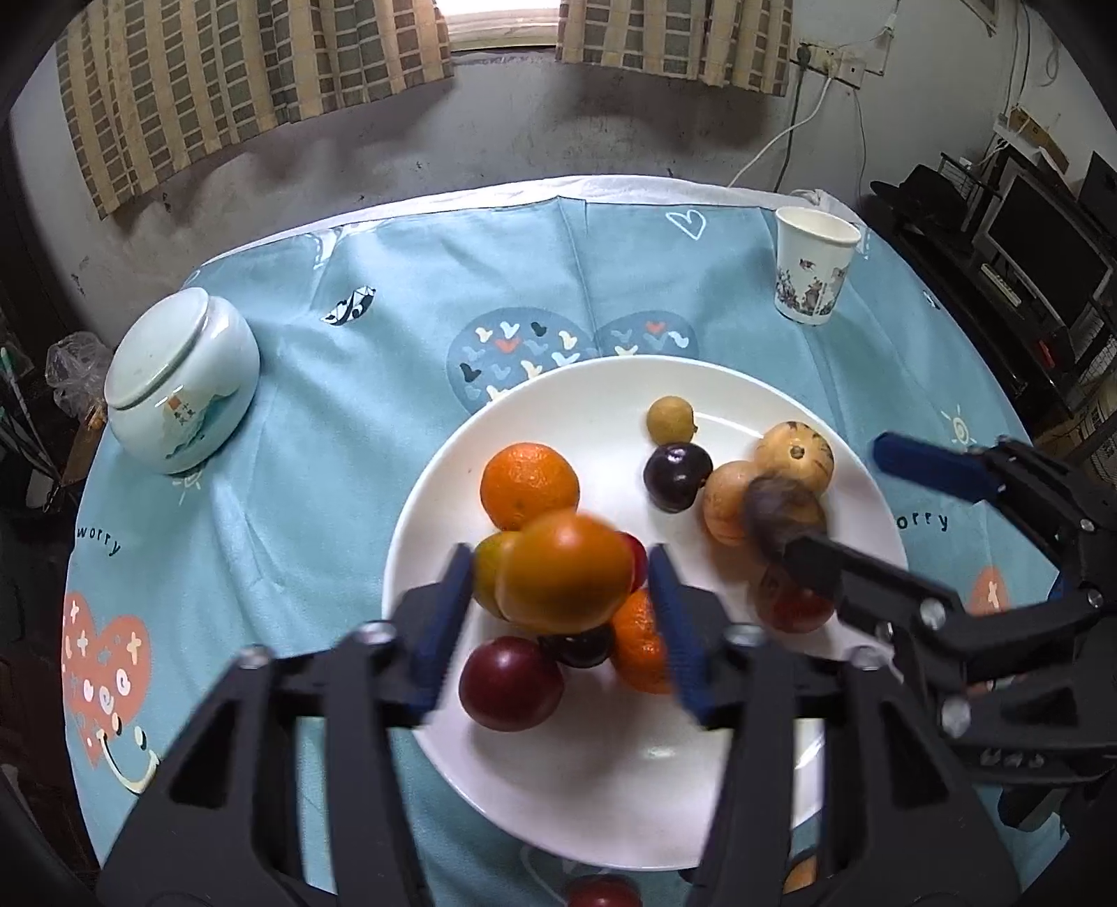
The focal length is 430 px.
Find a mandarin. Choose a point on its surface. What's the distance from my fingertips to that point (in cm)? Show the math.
Where the fingertips would meet: pixel (557, 554), depth ≈ 13.1 cm
Mandarin: pixel (529, 485), depth ≈ 18.0 cm
Ahead = object depth − fingertip depth = 18.0 − 13.1 = 4.9 cm
Right of the fingertips ≈ -1.2 cm
Down from the fingertips ≈ -1.6 cm
Straight-line distance = √(ahead² + right² + down²) = √(4.9² + (-1.2)² + (-1.6)²) = 5.3 cm
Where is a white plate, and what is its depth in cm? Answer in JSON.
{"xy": [594, 803], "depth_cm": 13.0}
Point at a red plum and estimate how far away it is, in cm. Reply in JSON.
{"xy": [510, 682], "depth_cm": 13.5}
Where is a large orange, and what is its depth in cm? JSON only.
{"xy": [566, 573], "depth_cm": 10.4}
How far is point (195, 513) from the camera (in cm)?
20.3
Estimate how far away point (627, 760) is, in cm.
14.5
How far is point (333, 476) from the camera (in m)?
0.223
